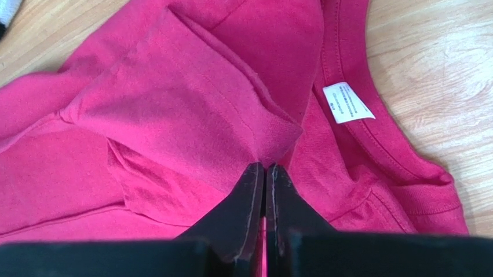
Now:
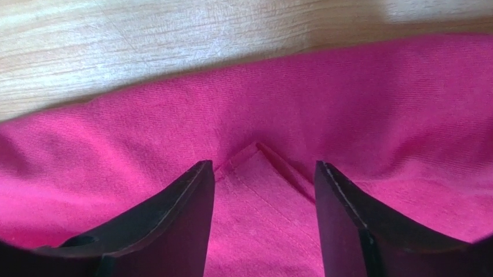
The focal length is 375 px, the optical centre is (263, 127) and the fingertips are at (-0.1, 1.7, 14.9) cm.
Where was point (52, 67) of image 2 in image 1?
[79, 28]
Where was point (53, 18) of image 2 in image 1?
out of view
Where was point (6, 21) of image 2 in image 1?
[57, 9]
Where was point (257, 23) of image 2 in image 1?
out of view
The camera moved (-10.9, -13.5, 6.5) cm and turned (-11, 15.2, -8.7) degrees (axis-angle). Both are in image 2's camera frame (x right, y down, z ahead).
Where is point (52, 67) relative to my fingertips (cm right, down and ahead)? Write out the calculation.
Same point in image 1: (79, 28)
Lens distortion: small
Corrected for the turn = (79, 28) rotated by (11, -15.2, 8.7) degrees = (-63, -129)
Parallax in y = -129 - 67 = -196 px
Pixels from centre = -129 - 127 = -256 px
Depth = (focal length * move down - pixels from centre * move ahead) / parallax = (375 * (-13.5) - (-256) * 6.5) / (-196) = (-5062.5 - (-1664)) / (-196) = -3398.5 / (-196) = 17.3 cm
Right of the camera: about -9.9 cm
Down from the camera: about -2.8 cm
From the fingertips = (right, down, depth) - fingertips = (-9.9, -2.8, 17.3) - (-0.1, 1.7, 14.9) = (-9.8, -4.5, 2.4) cm
If I closed now, would that point be between the fingertips? no
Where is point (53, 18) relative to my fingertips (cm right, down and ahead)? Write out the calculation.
Same point in image 1: out of view, so can't triangulate
Estimated depth: about 15.9 cm
Right of the camera = (x - centre x) * depth / focal length = (53 - 263) * 15.9 / 375 = -8.9 cm
Down from the camera = (y - centre y) * depth / focal length = (18 - 127) * 15.9 / 375 = -4.6 cm
From the fingertips = (right, down, depth) - fingertips = (-8.9, -4.6, 15.9) - (-0.1, 1.7, 14.9) = (-8.8, -6.3, 1.0) cm
If I closed now, would that point be between the fingertips? no
